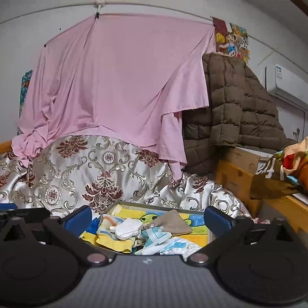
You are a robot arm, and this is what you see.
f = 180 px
Relative to the camera, the pink sheet at (122, 82) sits at a depth of 41.4 inches.
A string stretched from the pink sheet at (122, 82) to the white fluffy sock at (126, 228) would measure 35.8 inches.
Along the camera's viewing axis, the point at (194, 34) is 41.8 inches out.
The straight-line distance between the brown quilted jacket at (236, 106) and the yellow sock at (114, 243) is 26.5 inches.
The z-distance from the camera to the yellow sock at (114, 243) is 15.5 inches.
The camera is separated from the folded grey-beige cloth at (173, 223) by 19.7 inches.
The point at (204, 101) lies at a distance from the folded grey-beige cloth at (173, 223) of about 22.0 inches.
